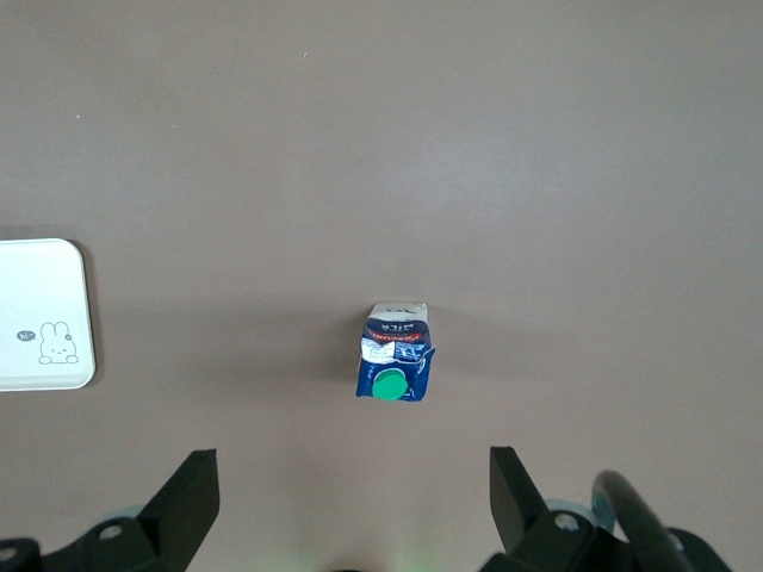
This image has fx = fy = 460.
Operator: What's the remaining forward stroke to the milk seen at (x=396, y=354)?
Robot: around 11 in
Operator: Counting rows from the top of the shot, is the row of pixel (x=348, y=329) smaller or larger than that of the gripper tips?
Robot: smaller
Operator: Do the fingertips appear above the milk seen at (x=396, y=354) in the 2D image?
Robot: no
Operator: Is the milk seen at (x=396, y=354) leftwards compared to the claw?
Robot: no
